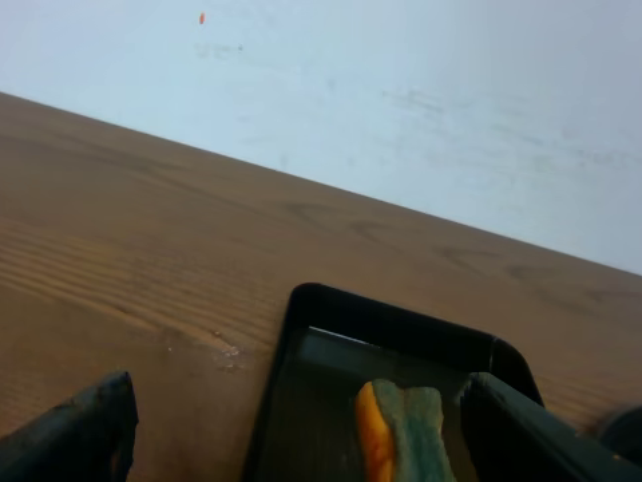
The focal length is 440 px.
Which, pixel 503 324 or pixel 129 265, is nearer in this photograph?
pixel 129 265

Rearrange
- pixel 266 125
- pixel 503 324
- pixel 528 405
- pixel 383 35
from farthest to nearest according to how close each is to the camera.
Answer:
pixel 266 125 > pixel 383 35 > pixel 503 324 > pixel 528 405

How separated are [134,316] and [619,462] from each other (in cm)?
30.9

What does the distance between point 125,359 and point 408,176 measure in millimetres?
435

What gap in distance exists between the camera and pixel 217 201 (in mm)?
491

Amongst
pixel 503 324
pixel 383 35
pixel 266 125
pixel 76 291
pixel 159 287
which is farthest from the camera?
pixel 266 125

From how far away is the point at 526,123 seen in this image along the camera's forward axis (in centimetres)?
55.4

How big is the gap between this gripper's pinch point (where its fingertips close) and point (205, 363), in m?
0.22

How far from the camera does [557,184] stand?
1.948 ft

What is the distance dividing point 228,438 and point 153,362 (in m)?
0.07

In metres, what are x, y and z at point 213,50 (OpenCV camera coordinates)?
(-0.132, -0.232, 0.521)

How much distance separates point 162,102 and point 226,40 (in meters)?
0.12

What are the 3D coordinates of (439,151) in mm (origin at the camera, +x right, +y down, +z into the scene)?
(154, -117, 577)

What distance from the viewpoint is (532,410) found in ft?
0.24

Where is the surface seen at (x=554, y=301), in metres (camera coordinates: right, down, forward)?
(0.270, 0.071, 0.514)

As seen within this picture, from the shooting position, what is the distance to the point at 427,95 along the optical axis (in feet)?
1.77

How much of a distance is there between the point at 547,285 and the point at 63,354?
0.52 meters

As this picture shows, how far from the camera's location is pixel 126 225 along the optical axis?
403 millimetres

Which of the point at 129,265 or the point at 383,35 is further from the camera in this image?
the point at 383,35

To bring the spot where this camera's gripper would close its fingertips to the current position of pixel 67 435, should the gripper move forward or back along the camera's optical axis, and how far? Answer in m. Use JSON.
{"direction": "back", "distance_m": 0.027}

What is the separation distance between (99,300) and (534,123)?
0.53 meters

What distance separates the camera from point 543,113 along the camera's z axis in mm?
546

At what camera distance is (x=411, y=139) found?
1.871 feet

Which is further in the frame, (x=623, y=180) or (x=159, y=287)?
(x=623, y=180)

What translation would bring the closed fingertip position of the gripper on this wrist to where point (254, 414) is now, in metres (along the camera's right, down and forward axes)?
(-0.037, 0.077, 0.180)

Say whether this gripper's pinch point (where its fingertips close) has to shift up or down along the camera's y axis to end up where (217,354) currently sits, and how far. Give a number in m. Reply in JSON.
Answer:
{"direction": "down", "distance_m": 0.047}

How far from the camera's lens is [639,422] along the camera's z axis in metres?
0.35
